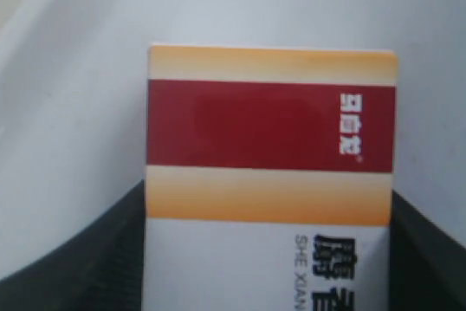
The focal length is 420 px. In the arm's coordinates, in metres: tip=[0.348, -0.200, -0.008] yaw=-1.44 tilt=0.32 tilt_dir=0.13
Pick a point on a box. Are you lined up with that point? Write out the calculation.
Box: pixel (270, 134)
Going straight down, the gripper lands at: (270, 212)
Gap right in the picture ≈ 0.000 m
Gap up in the picture ≈ 0.024 m
Picture right, in the arm's axes = (cos(yaw), sin(yaw)) = (cos(-1.44), sin(-1.44)) = (0.130, -0.991)
Picture up, in the arm's axes = (-sin(yaw), cos(yaw)) = (0.991, 0.130)
Move = gap right × picture right + gap up × picture up = 0.000 × (0.130, -0.991) + 0.024 × (0.991, 0.130) = (0.024, 0.003) m
Target = tip + move = (0.348, -0.200) + (0.024, 0.003) = (0.372, -0.197) m
Length of the move = √(0.024² + 0.003²) = 0.024 m
Lined up (within 0.02 m)? 0.024 ≥ 0.02, so no
